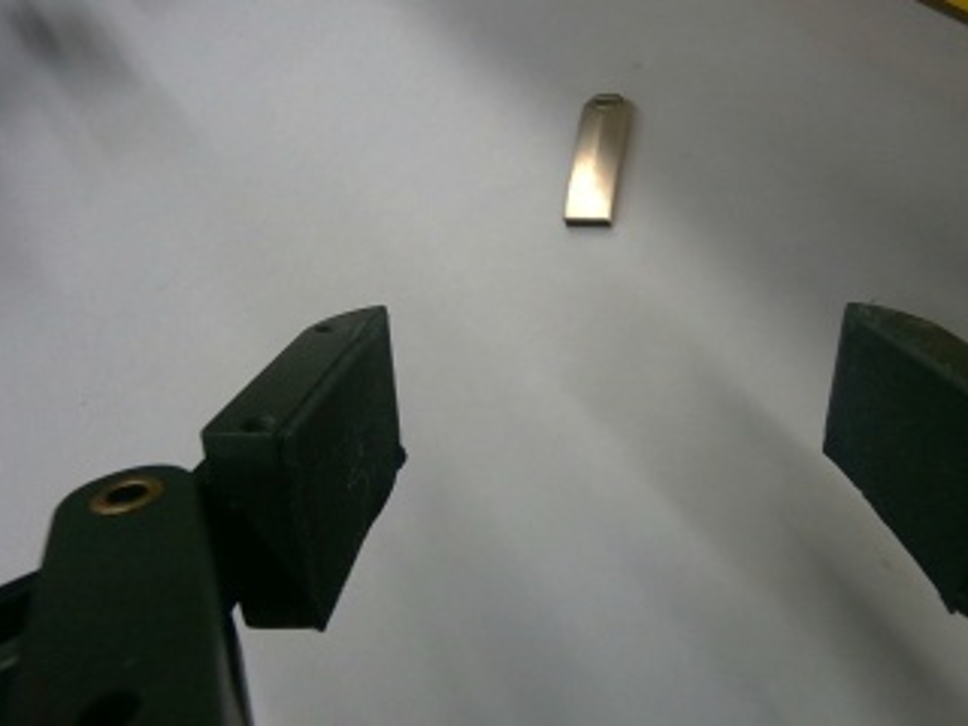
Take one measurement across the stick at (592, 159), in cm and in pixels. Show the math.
Real span ≈ 1.4 cm
Endpoints: (572, 155), (623, 166)
Span in the image = √((623 − 572)² + (166 − 155)²) = 52 px
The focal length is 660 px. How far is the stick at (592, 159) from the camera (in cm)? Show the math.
Distance from the camera = focal length × real span / span in the image = 660 × 1.4 / 52 = 17.8 cm
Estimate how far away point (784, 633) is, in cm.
12.1
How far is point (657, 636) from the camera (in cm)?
12.6
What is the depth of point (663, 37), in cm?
18.1
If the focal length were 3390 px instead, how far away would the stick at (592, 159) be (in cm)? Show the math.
Distance from the camera = focal length × real span / span in the image = 3390 × 1.4 / 52 = 91.3 cm
